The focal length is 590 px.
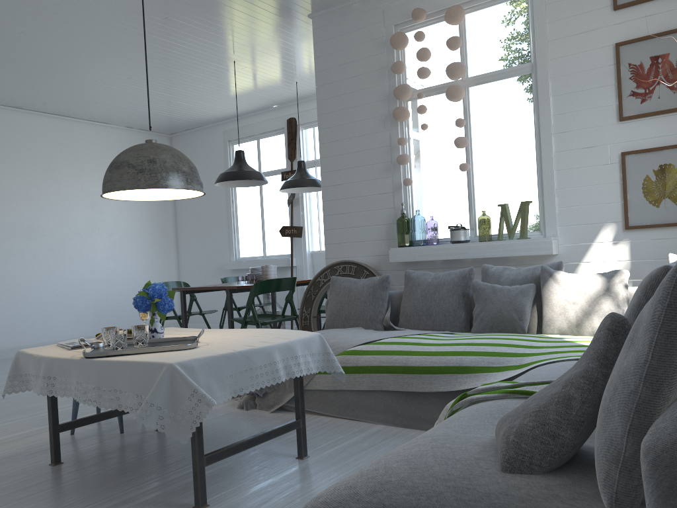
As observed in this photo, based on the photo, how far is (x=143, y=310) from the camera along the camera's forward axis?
3.41 metres

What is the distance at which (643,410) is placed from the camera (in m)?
1.22

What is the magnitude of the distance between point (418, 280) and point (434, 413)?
4.59 feet

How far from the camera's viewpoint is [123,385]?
9.34ft

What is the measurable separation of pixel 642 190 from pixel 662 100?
0.65 m

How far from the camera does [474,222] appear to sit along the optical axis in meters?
5.17

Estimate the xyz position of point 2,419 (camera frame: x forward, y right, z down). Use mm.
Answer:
(4782, -2737, 1259)

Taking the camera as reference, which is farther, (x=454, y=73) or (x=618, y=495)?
(x=454, y=73)

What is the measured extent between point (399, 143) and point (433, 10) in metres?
1.20

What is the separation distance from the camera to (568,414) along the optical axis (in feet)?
5.00

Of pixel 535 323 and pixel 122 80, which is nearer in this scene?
pixel 535 323

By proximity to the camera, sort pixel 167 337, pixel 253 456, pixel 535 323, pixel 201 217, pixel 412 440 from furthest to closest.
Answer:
pixel 201 217 > pixel 535 323 > pixel 167 337 > pixel 253 456 > pixel 412 440

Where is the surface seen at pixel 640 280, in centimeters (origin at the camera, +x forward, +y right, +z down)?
(437, 225, 12)

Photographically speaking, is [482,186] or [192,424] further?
[482,186]

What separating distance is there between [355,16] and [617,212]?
3.11 m

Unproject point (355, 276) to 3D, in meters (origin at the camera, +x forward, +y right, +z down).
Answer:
(5.75, 0.17, 0.12)

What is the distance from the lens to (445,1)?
17.0 ft

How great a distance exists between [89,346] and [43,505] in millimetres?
897

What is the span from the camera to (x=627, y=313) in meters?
1.98

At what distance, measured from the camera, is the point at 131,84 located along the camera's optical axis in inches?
313

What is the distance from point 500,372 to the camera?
351 centimetres

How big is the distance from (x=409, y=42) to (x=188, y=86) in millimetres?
3847

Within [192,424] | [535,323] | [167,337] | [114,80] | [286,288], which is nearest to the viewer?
[192,424]
